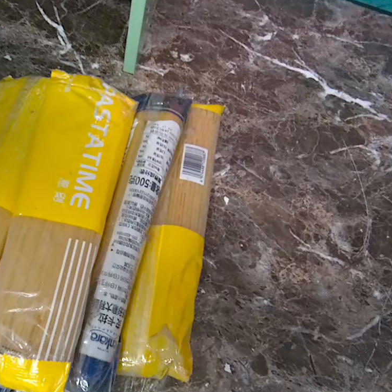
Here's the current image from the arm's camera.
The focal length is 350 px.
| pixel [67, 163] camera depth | 292 millimeters |
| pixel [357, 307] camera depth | 378 millimeters |
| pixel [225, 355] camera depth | 322 millimeters |
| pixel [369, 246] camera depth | 412 millimeters |
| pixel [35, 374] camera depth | 212 millimeters |
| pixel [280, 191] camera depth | 413 millimeters |
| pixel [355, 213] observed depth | 426 millimeters |
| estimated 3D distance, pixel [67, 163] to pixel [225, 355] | 213 millimeters |
